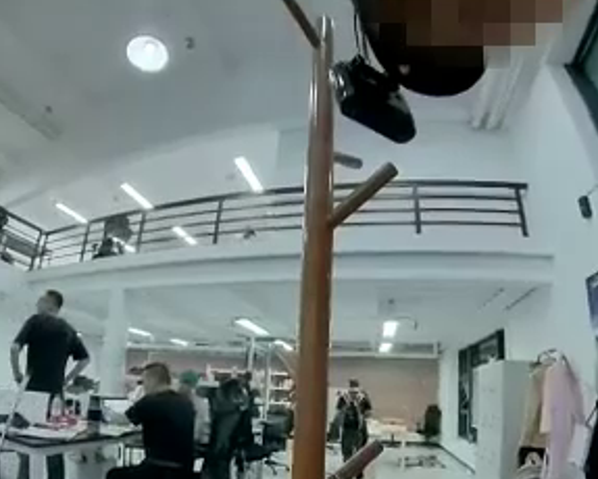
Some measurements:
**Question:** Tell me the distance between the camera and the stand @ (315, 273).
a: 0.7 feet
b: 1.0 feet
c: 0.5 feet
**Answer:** b: 1.0 feet

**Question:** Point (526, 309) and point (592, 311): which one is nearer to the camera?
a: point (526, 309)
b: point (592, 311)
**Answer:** b: point (592, 311)

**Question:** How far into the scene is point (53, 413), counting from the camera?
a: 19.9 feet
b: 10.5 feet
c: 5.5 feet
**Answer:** c: 5.5 feet

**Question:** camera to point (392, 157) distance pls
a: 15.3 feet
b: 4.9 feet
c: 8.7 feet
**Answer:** a: 15.3 feet

